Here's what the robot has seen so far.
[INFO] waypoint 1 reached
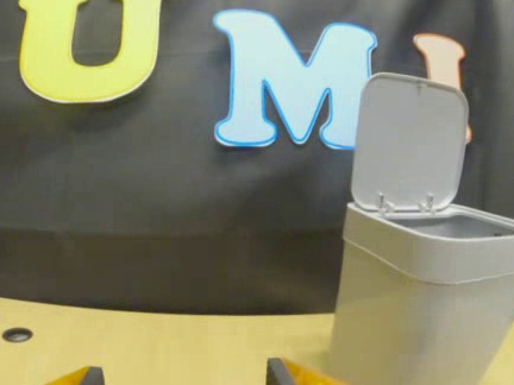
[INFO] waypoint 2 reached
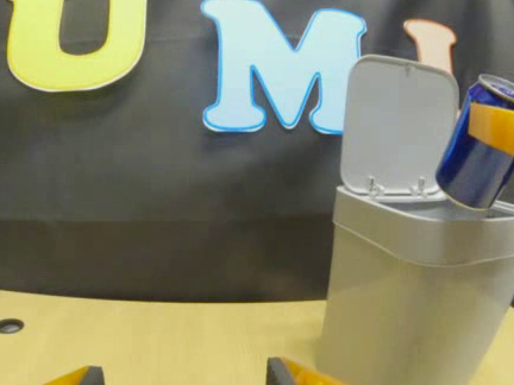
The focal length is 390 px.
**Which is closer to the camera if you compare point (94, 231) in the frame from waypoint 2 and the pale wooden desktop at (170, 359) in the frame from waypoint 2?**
pale wooden desktop at (170, 359) in the frame from waypoint 2

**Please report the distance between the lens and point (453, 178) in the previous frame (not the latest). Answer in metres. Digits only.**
0.562

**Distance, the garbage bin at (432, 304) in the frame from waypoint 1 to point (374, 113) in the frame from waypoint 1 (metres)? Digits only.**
0.295

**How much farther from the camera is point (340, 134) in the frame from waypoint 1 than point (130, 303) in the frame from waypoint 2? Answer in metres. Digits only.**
0.115

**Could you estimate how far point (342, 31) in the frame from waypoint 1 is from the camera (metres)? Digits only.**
0.817

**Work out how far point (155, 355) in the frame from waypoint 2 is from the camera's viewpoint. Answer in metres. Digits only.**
0.531

